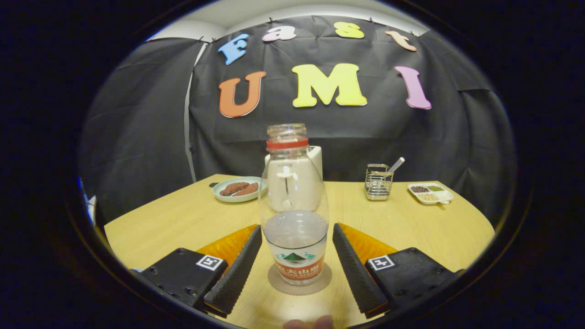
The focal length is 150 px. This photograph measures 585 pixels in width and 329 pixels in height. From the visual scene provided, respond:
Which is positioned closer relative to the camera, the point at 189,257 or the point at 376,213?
the point at 189,257

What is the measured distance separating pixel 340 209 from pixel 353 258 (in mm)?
325

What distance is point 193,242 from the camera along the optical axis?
0.244 meters

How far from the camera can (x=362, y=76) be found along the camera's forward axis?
1.753 ft

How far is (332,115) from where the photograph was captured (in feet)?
2.026

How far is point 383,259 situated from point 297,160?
103mm

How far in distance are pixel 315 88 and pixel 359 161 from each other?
1.473 feet

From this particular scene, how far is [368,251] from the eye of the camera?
8.7 centimetres

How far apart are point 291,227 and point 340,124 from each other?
61.2 cm

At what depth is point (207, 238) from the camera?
10.54 inches

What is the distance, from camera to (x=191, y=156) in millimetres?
906

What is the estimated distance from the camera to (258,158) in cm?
76.8

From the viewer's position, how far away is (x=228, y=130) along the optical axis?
786 millimetres

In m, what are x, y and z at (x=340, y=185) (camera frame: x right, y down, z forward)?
(0.172, 0.068, 0.571)

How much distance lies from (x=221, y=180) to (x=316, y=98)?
656 millimetres

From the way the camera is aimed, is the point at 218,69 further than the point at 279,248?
Yes

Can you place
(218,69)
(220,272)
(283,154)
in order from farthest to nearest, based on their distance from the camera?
(218,69), (283,154), (220,272)

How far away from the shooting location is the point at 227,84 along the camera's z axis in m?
0.738

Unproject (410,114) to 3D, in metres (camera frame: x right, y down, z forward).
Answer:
(0.533, -0.301, 0.505)

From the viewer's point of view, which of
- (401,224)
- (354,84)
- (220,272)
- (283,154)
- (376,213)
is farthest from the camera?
(354,84)

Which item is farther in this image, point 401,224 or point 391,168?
point 391,168

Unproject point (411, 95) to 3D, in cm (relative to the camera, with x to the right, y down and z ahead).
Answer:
(55.7, -42.0, 47.3)

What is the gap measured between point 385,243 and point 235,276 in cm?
29.5
